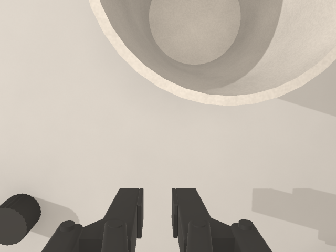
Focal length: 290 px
If the end effector travels 1.7 cm straight along where it's pointed, does it stop short of the cap?
=> yes
What would it take, sideways and vertically, for the arm to point at the cap? A rough figure will do.
=> 8 cm left and 2 cm down
